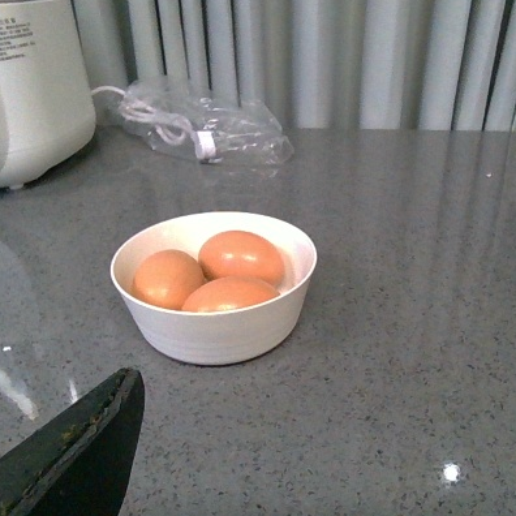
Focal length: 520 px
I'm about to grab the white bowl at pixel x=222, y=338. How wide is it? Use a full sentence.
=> Edge to edge, the white bowl at pixel x=222, y=338 spans 4.2 in.
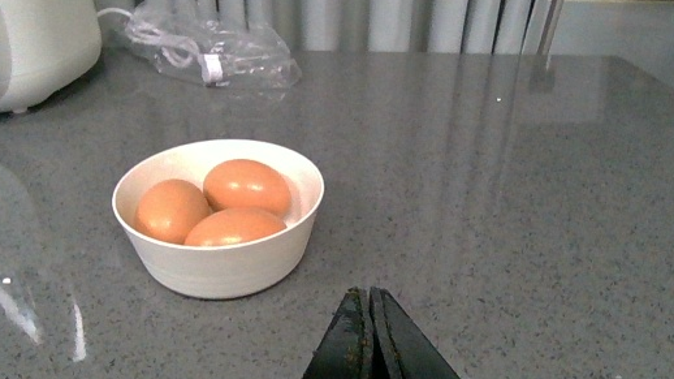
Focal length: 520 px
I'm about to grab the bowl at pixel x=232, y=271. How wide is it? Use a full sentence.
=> Edge to edge, the bowl at pixel x=232, y=271 spans 4.2 in.
